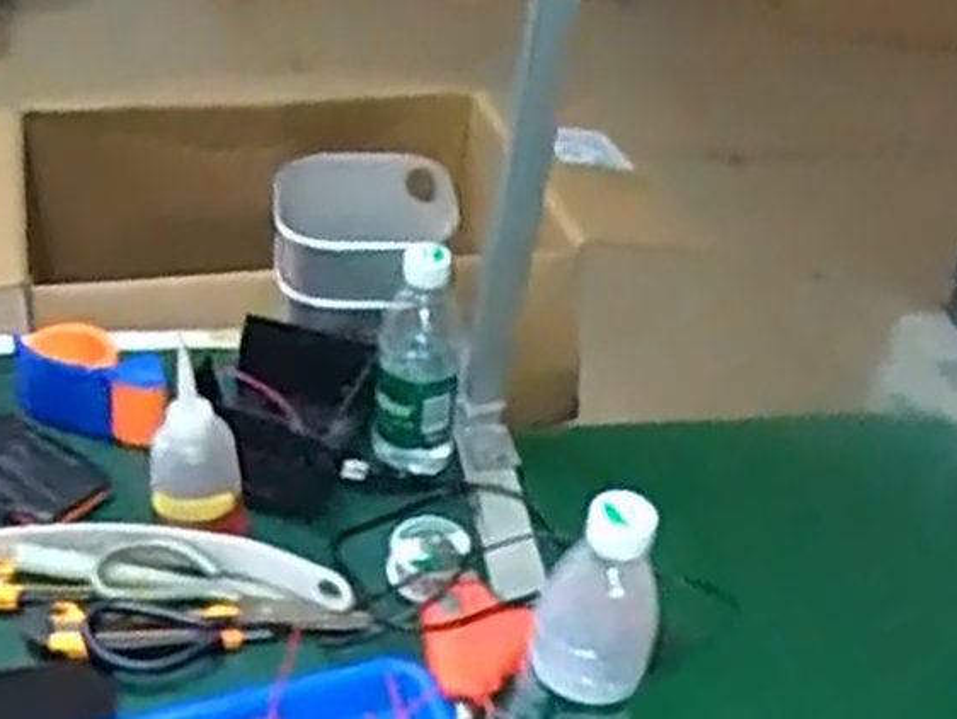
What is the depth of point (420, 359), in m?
0.94
